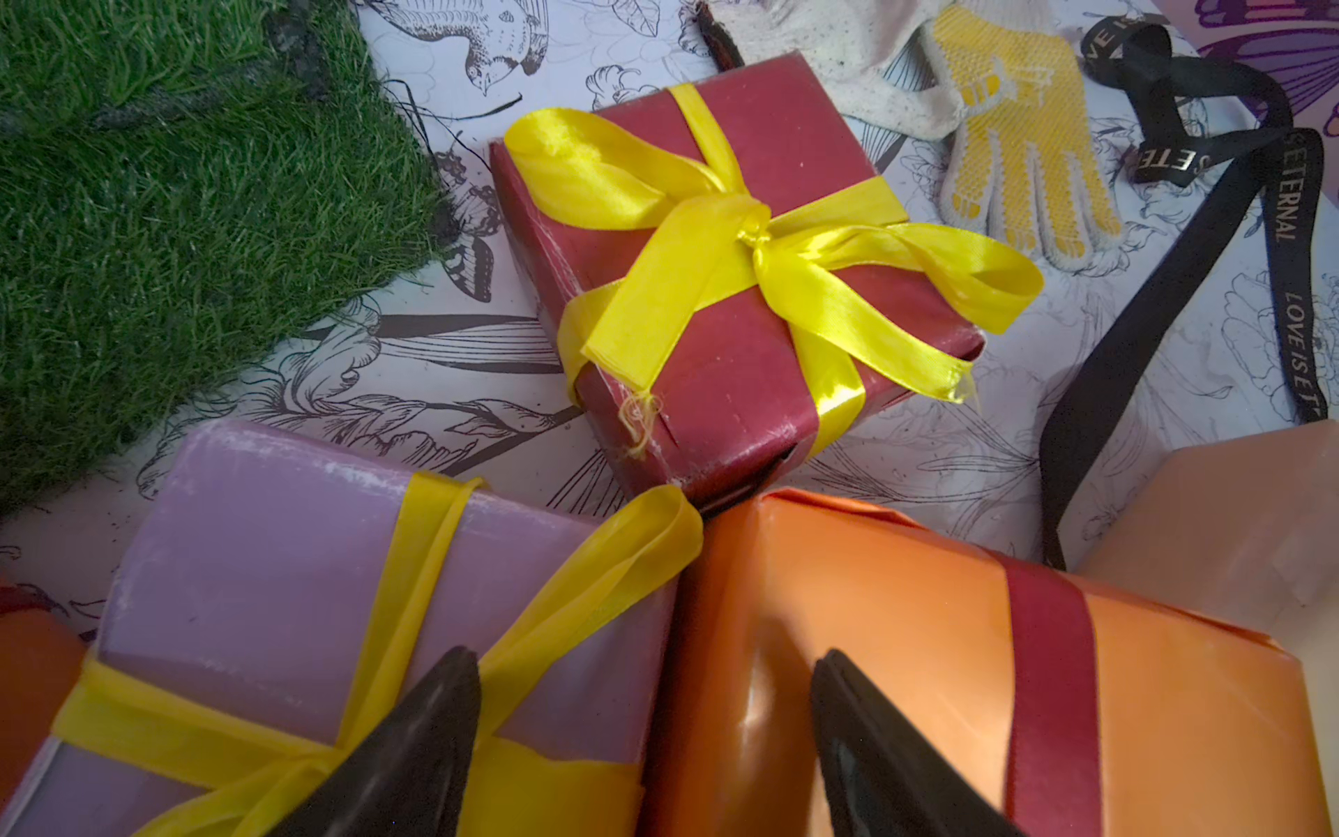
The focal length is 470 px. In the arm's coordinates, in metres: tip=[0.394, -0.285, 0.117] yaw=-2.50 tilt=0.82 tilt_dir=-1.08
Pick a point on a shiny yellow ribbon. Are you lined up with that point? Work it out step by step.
Shiny yellow ribbon: pixel (724, 246)
Going straight down, the gripper lands at: (632, 658)
Error right in the picture ≈ 0.023 m
Error up in the picture ≈ 0.099 m
Picture right, in the arm's axes = (cos(yaw), sin(yaw)) = (cos(-2.50), sin(-2.50)) = (-0.801, -0.598)
Picture up, in the arm's axes = (-sin(yaw), cos(yaw)) = (0.598, -0.801)
Move = error right * picture right + error up * picture up = 0.023 * (-0.801, -0.598) + 0.099 * (0.598, -0.801) = (0.041, -0.093) m
New position = tip + move = (0.394, -0.285) + (0.041, -0.093) = (0.435, -0.378) m
Distance to move = sqrt(0.041^2 + (-0.093)^2) = 0.102 m
Lined up (within 0.02 m)? 0.102 >= 0.02, so no
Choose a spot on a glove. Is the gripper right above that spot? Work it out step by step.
Glove: pixel (1021, 159)
Going straight down, the gripper lands at: (632, 658)
Error right in the picture ≈ 0.257 m
Error up in the picture ≈ 0.256 m
Picture right, in the arm's axes = (cos(yaw), sin(yaw)) = (cos(-2.50), sin(-2.50)) = (-0.801, -0.598)
Picture up, in the arm's axes = (-sin(yaw), cos(yaw)) = (0.598, -0.801)
Move = error right * picture right + error up * picture up = 0.257 * (-0.801, -0.598) + 0.256 * (0.598, -0.801) = (-0.053, -0.359) m
New position = tip + move = (0.394, -0.285) + (-0.053, -0.359) = (0.341, -0.644) m
Distance to move = sqrt((-0.053)^2 + (-0.359)^2) = 0.363 m
Lined up (within 0.02 m)? 0.363 >= 0.02, so no
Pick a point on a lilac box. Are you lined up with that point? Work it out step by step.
Lilac box: pixel (254, 551)
Going straight down, the gripper lands at: (632, 658)
Error right in the picture ≈ -0.090 m
Error up in the picture ≈ 0.023 m
Picture right, in the arm's axes = (cos(yaw), sin(yaw)) = (cos(-2.50), sin(-2.50)) = (-0.801, -0.598)
Picture up, in the arm's axes = (-sin(yaw), cos(yaw)) = (0.598, -0.801)
Move = error right * picture right + error up * picture up = -0.090 * (-0.801, -0.598) + 0.023 * (0.598, -0.801) = (0.086, 0.035) m
New position = tip + move = (0.394, -0.285) + (0.086, 0.035) = (0.480, -0.250) m
Distance to move = sqrt(0.086^2 + 0.035^2) = 0.093 m
Lined up (within 0.02 m)? 0.093 >= 0.02, so no
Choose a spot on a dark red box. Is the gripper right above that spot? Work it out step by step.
Dark red box: pixel (760, 115)
Going straight down, the gripper lands at: (632, 658)
Error right in the picture ≈ 0.047 m
Error up in the picture ≈ 0.171 m
Picture right, in the arm's axes = (cos(yaw), sin(yaw)) = (cos(-2.50), sin(-2.50)) = (-0.801, -0.598)
Picture up, in the arm's axes = (-sin(yaw), cos(yaw)) = (0.598, -0.801)
Move = error right * picture right + error up * picture up = 0.047 * (-0.801, -0.598) + 0.171 * (0.598, -0.801) = (0.065, -0.165) m
New position = tip + move = (0.394, -0.285) + (0.065, -0.165) = (0.459, -0.450) m
Distance to move = sqrt(0.065^2 + (-0.165)^2) = 0.177 m
Lined up (within 0.02 m)? 0.177 >= 0.02, so no
